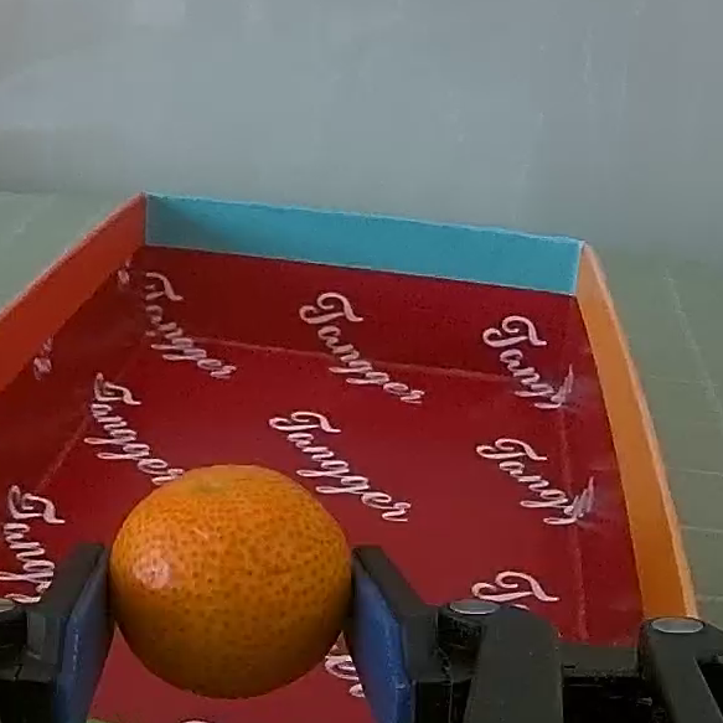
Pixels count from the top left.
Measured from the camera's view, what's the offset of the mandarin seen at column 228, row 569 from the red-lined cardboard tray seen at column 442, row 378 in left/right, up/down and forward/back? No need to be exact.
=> Left 8 cm / down 2 cm / back 21 cm.
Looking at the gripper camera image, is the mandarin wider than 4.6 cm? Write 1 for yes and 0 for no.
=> 0
